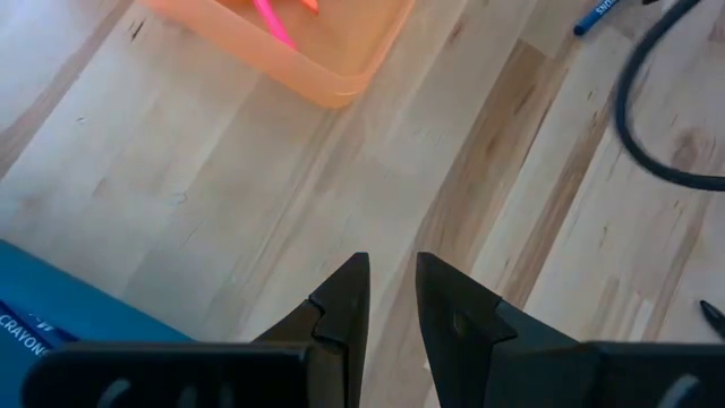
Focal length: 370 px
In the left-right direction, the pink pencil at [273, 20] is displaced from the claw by 70 mm left.
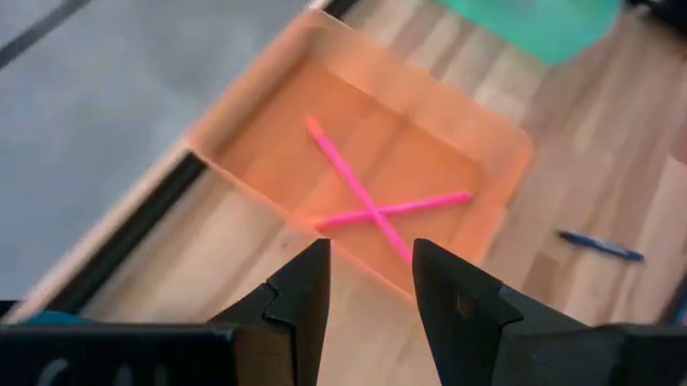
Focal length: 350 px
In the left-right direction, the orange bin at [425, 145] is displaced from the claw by 76 mm right.
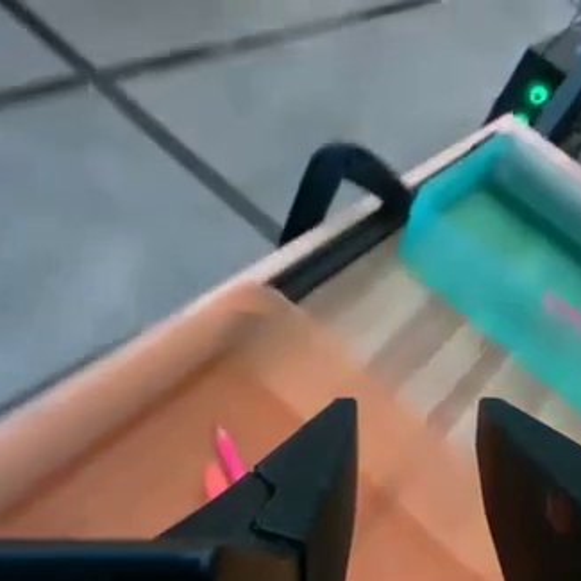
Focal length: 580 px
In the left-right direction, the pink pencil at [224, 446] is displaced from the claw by 98 mm left.
